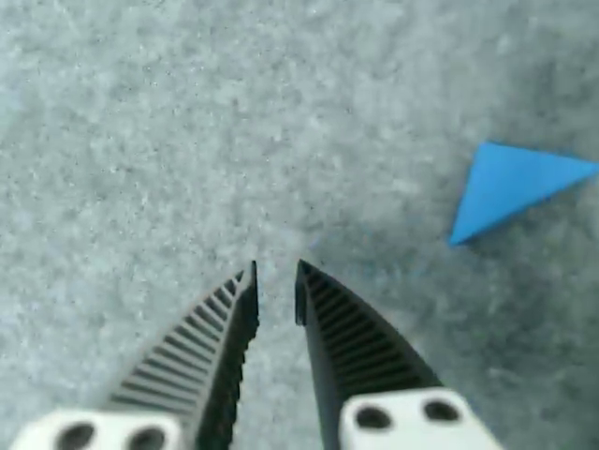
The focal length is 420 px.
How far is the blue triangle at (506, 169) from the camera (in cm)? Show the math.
Actual size ≈ 2.1 cm
Endpoints: (492, 142), (525, 206)
Apparent size = sqrt((525 - 492)^2 + (206 - 142)^2) = 72 px
Distance from the camera = focal length * actual size / apparent size = 420 * 2.1 / 72 = 12.2 cm
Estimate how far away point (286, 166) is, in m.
0.145
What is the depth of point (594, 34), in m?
0.126
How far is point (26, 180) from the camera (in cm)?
17.2
